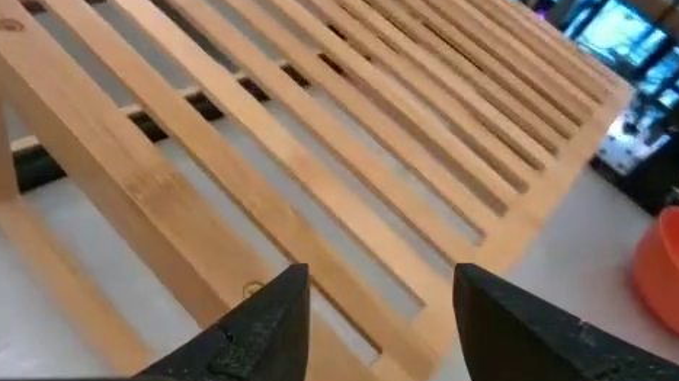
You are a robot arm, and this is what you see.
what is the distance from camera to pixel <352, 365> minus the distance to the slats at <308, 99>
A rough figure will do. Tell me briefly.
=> Close to -7 cm.
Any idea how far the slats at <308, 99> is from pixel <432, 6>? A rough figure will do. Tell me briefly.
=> 18 cm or so.
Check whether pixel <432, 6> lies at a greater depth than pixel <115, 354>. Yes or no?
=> Yes
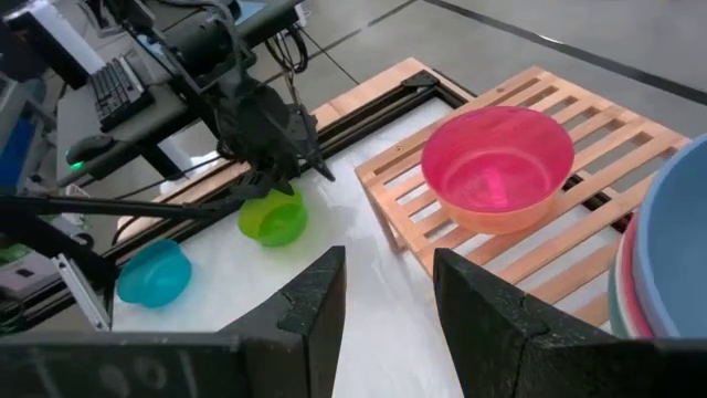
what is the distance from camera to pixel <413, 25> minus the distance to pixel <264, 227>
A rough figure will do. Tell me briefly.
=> Close to 215 cm.
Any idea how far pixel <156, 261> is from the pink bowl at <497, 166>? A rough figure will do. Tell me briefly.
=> 61 cm or so.
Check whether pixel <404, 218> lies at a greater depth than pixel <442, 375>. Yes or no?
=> No
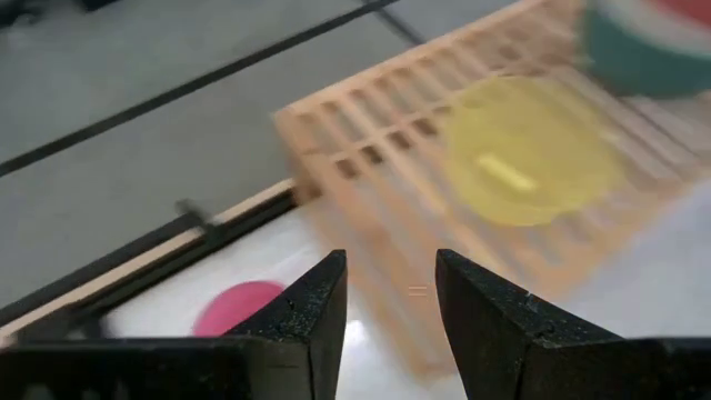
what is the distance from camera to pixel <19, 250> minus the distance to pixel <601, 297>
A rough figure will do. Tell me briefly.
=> Close to 90 cm.
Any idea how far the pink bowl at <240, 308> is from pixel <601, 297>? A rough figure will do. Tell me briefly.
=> 41 cm or so.
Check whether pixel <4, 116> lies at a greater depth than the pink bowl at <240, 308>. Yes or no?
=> Yes
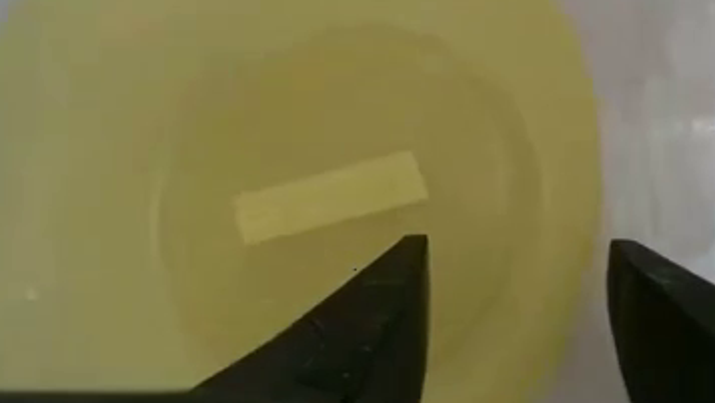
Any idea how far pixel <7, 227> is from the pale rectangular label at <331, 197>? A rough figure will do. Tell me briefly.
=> 9 cm or so.
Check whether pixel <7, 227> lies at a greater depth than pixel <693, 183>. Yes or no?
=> Yes
